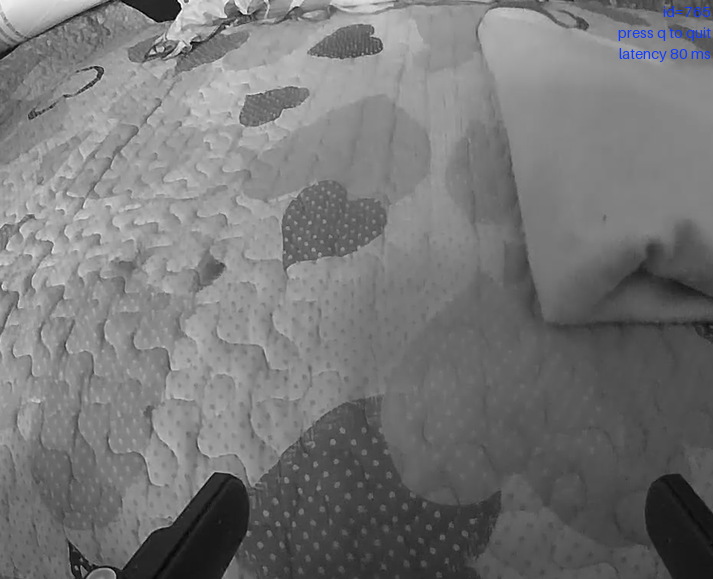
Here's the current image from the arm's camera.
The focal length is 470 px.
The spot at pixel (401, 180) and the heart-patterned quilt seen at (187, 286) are 12 centimeters apart.
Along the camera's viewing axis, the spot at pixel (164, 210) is 26 centimeters out.
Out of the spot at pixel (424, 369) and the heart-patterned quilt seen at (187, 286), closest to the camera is the spot at pixel (424, 369).
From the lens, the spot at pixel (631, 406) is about 14 centimeters away.
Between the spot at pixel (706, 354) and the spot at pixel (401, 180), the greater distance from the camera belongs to the spot at pixel (401, 180).
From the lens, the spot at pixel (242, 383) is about 17 centimeters away.
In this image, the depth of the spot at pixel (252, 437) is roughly 16 centimeters.
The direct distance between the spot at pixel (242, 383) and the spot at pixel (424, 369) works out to 7 centimeters.
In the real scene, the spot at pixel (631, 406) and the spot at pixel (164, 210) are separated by 26 centimeters, point to point.
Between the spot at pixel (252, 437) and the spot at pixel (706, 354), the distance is 17 centimeters.
